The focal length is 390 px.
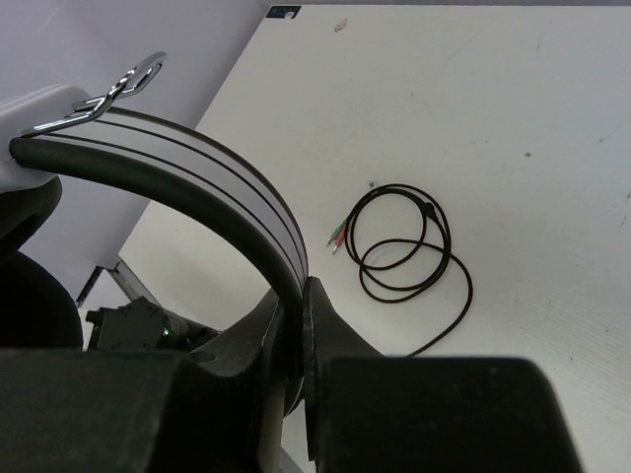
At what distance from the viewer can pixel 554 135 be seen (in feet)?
1.51

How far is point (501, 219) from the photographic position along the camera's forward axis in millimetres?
460

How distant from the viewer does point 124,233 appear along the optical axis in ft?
3.05

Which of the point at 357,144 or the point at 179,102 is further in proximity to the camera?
the point at 179,102

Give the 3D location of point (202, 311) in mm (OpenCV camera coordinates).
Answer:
(-199, 122, 677)

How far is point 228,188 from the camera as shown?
101 millimetres

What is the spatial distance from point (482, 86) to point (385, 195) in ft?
0.66

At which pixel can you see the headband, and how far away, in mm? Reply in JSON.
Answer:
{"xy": [197, 162], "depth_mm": 99}

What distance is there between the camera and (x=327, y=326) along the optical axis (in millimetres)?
94

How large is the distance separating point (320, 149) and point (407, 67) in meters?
0.19

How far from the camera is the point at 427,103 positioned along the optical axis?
576 mm

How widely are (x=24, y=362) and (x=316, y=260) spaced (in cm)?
55.0

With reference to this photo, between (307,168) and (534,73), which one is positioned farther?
(307,168)

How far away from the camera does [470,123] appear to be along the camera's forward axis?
526 mm

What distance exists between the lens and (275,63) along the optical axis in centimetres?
82.4

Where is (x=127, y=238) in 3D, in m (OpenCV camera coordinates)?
(-0.441, -0.008, 0.899)

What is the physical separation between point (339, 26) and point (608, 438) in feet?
2.49

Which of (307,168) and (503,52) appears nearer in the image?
(503,52)
